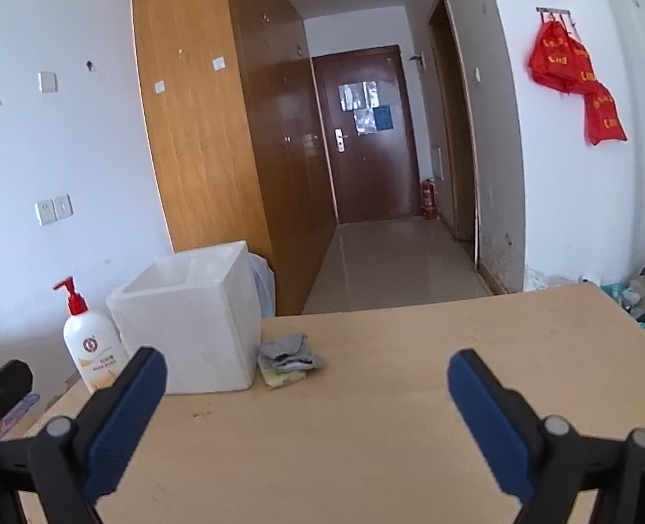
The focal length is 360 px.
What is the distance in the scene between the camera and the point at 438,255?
2792 millimetres

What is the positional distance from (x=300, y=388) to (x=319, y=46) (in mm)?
4041

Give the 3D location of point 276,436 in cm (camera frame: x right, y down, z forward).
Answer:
(-4.9, 19.4, 36.1)

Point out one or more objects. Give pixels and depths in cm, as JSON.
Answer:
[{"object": "white foam box", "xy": [191, 323], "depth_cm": 41.1}, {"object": "wooden table", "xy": [392, 437], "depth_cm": 33.5}]

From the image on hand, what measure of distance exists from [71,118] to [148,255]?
0.777 metres

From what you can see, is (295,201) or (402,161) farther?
(402,161)

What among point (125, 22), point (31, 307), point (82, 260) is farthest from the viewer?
point (125, 22)

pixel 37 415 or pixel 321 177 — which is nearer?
pixel 37 415

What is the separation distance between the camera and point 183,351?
0.424 m

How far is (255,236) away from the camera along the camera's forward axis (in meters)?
1.775

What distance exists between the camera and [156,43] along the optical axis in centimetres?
146.4

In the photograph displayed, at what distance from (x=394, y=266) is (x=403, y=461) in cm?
248.7

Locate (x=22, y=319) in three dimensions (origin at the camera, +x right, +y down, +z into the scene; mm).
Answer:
(-1000, 205, 871)

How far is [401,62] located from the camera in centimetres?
347.1

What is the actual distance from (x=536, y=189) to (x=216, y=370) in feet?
5.030

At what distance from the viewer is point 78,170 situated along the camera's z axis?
1177mm

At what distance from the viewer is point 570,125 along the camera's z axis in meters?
1.252

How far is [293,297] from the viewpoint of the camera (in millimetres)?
2088
